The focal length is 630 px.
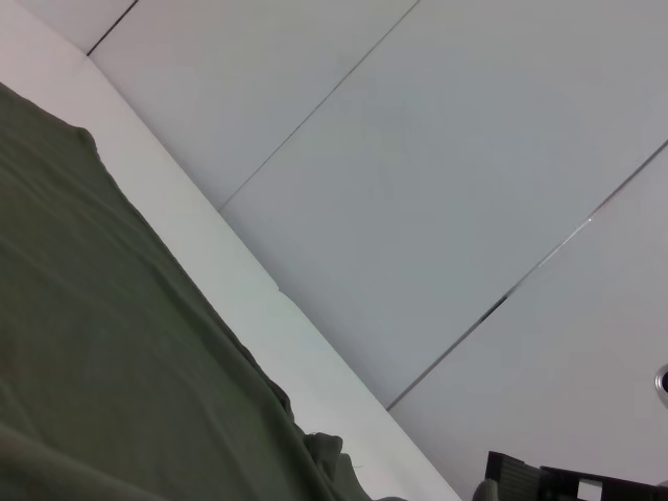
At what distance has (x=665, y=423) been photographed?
2.319 feet

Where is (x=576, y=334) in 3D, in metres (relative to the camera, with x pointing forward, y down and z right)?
(0.755, 0.094, 0.293)

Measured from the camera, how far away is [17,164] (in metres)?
0.440

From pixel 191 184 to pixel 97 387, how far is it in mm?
662

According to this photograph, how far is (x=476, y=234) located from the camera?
0.822 m

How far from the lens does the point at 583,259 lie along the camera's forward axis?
0.769 m

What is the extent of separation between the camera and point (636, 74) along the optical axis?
79.2cm

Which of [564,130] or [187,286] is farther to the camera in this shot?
[564,130]

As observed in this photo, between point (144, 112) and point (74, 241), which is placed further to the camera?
point (144, 112)

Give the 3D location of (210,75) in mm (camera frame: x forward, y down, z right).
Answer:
(1025, -288, -187)

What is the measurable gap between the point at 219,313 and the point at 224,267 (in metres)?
0.153

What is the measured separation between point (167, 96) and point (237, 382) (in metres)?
0.725

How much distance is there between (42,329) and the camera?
0.307 m

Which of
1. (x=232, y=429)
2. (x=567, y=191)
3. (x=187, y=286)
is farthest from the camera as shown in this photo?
(x=567, y=191)

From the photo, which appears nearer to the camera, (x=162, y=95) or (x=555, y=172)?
(x=555, y=172)

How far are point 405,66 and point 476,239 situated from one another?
277 millimetres

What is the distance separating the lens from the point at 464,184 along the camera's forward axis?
841 mm

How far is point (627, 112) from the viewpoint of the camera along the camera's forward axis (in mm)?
785

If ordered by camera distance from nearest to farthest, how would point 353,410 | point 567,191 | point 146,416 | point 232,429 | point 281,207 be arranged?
1. point 146,416
2. point 232,429
3. point 353,410
4. point 567,191
5. point 281,207

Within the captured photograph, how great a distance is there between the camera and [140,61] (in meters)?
1.075

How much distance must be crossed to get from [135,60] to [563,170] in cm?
71.3

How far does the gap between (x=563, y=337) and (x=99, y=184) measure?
21.37 inches

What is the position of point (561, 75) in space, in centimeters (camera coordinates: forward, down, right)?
(82.6, -23.1, 30.0)
